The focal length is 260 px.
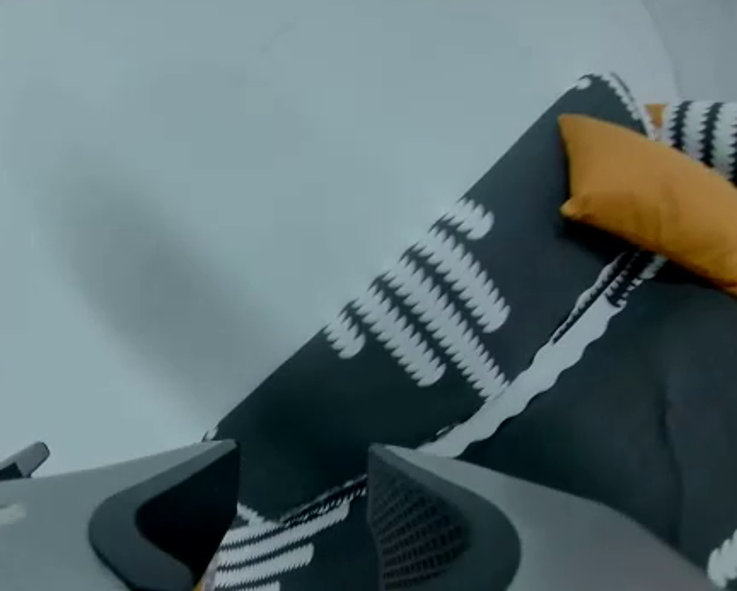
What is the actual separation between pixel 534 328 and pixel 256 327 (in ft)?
1.587

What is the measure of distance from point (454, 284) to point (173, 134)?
0.482 metres

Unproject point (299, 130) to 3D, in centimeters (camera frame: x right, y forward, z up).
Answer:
(-8.8, 34.2, 24.3)

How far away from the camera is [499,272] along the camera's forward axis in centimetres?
40.6

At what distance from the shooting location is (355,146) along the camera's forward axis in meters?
0.371

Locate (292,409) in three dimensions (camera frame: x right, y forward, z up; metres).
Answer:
(-0.135, 0.436, -0.212)

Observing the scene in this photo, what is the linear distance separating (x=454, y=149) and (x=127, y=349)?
0.712m

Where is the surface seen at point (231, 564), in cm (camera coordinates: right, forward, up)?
(-33.0, 41.7, -74.5)

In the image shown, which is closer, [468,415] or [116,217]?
[116,217]

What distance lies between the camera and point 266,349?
0.449 m

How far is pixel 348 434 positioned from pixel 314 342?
0.621ft

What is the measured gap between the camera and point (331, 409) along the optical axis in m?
0.435

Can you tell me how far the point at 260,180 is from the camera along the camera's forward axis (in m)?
0.351

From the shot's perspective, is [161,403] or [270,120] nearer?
[270,120]

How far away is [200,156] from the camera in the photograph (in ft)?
1.024

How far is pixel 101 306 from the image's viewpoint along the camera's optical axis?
327mm

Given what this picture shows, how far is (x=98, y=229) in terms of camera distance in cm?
28.8

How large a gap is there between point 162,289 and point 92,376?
333 mm

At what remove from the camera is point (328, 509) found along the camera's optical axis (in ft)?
1.505

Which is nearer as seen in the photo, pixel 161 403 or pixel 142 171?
pixel 142 171

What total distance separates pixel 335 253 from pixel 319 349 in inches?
6.46
